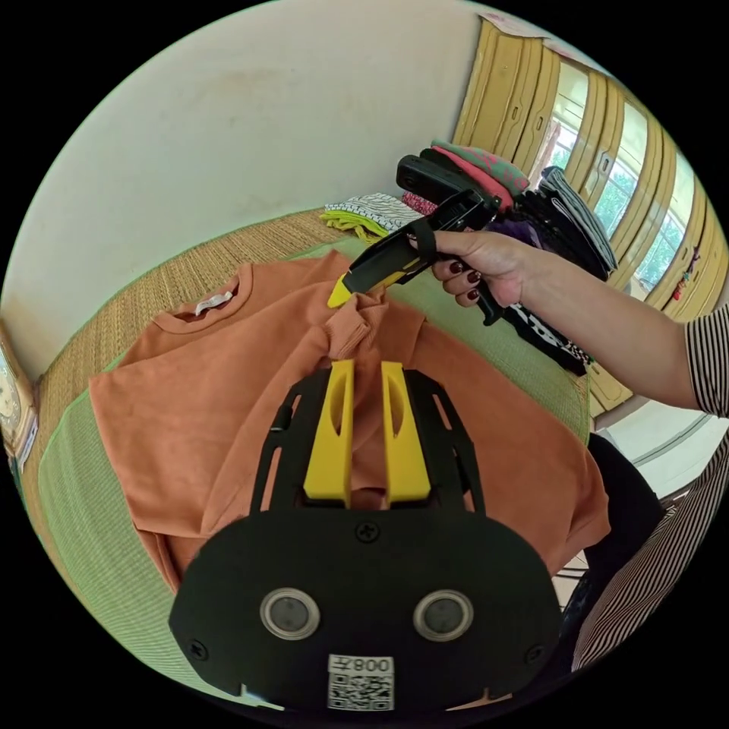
Operator: Estimate, in the real 3D scene, the distance from the spot at column 289, row 492 to the spot at column 446, row 373.
A) 0.622 meters B) 0.304 meters
Robot: B
Operator: How far is the spot at column 452, row 386 from where the picture was taken?
A) 0.642 meters B) 0.312 meters
Robot: B
Operator: Camera distance of the spot at column 317, row 216?
A) 1.306 meters B) 2.641 meters C) 0.646 meters D) 0.320 meters
Robot: C
Operator: What's the z-distance of the spot at column 289, row 492 from the camera?
A) 0.061 meters B) 0.105 meters C) 0.179 meters
Robot: A
Operator: Where along the depth axis is the spot at column 446, row 373, counting from the camera?
A) 0.322 meters B) 0.191 meters
Robot: A
Operator: Can you measure the spot at column 317, row 216 to the spot at column 328, row 269?
A) 0.427 meters B) 0.692 meters
Robot: A
